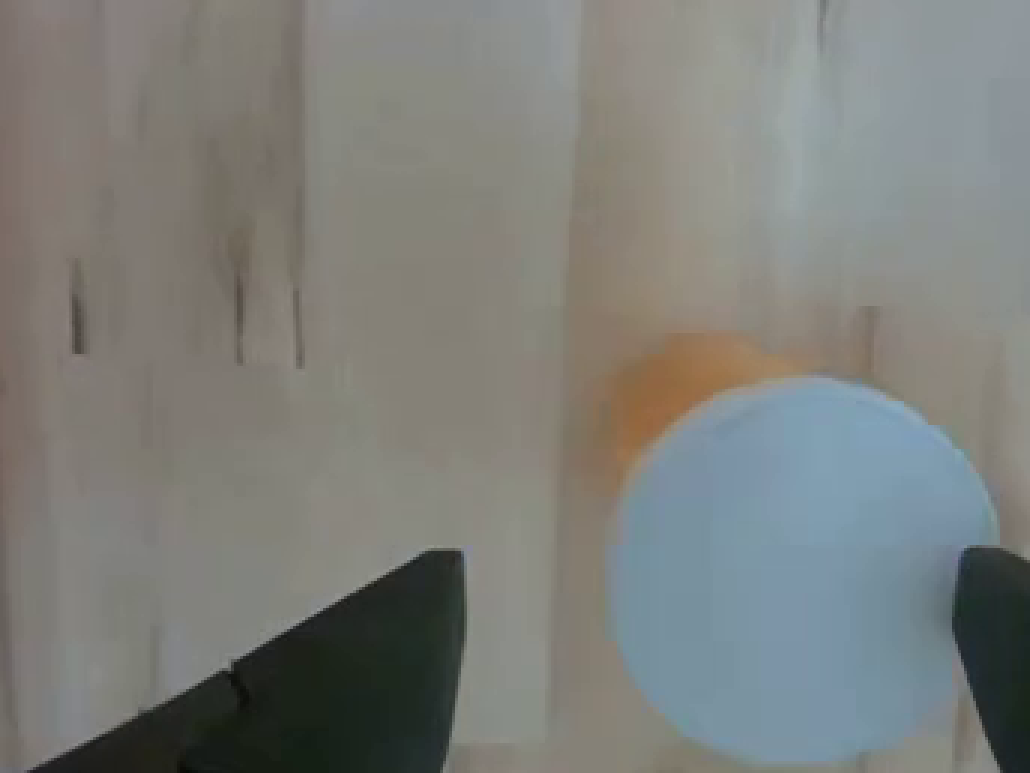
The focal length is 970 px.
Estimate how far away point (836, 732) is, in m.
0.093
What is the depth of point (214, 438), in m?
0.167
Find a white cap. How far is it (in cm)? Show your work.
Pixel: (806, 507)
Edges: (743, 760), (843, 381)
Apparent span = sqrt((843 - 743)^2 + (760 - 381)^2) = 392 px
Real span: about 3.8 cm
Distance from the camera = focal length * real span / apparent span = 970 * 3.8 / 392 = 9.4 cm
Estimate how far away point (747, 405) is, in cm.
8.8
